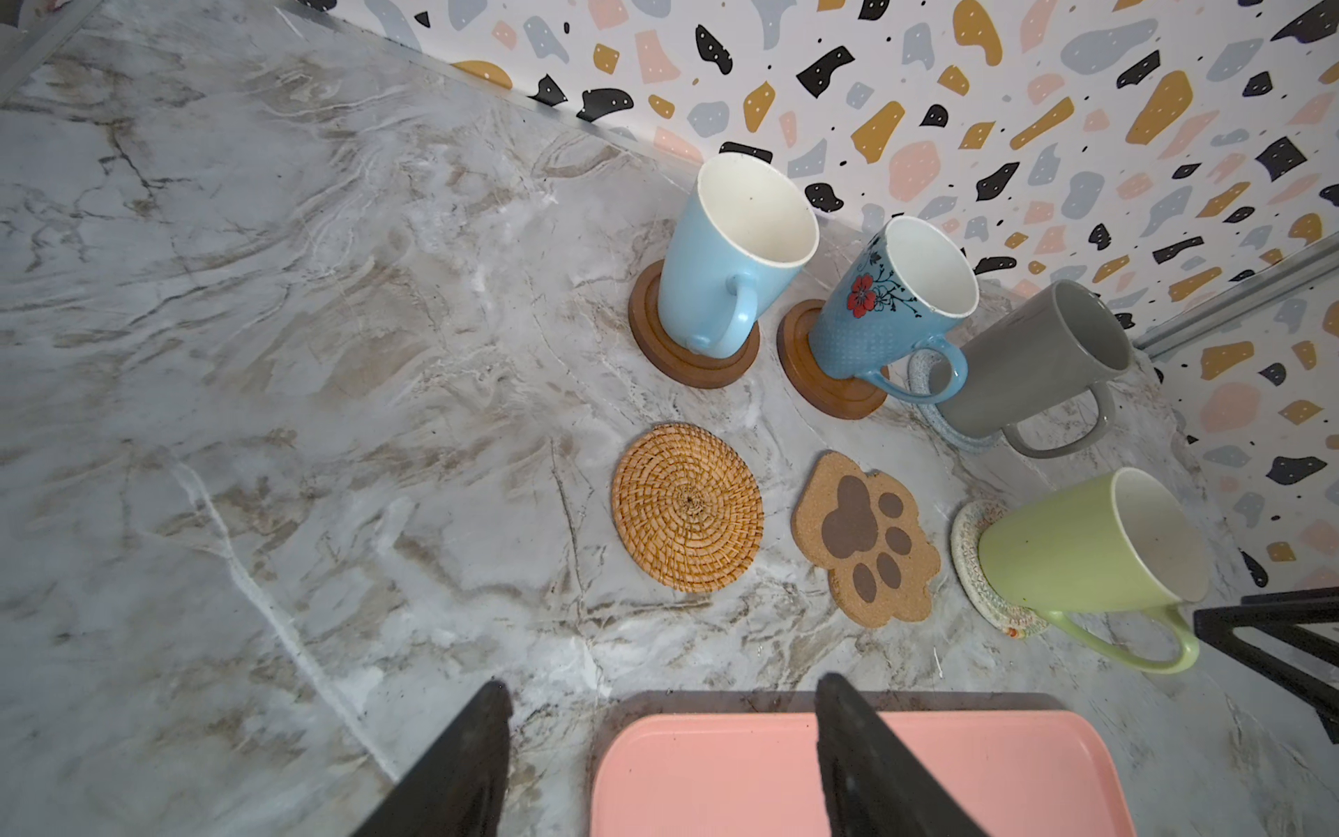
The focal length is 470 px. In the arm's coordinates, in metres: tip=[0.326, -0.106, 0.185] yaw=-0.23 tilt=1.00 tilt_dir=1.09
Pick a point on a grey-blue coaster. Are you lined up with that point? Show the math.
Grey-blue coaster: at (943, 426)
Where the gripper would land if lowered vertically: (540, 700)
Error right in the image ≈ 0.335 m
Error up in the image ≈ 0.205 m
Image right, in the arm's axes = (cos(yaw), sin(yaw)) = (cos(-0.23), sin(-0.23)) = (0.974, -0.228)
Image up, in the arm's axes = (-sin(yaw), cos(yaw)) = (0.228, 0.974)
Move = error right · image right + error up · image up = 0.335 · (0.974, -0.228) + 0.205 · (0.228, 0.974) = (0.373, 0.123) m
Target = tip + move = (0.326, -0.106) + (0.373, 0.123) = (0.699, 0.017) m
Length of the move = √(0.373² + 0.123²) = 0.393 m
Lined up (within 0.02 m)? 0.393 ≥ 0.02, so no
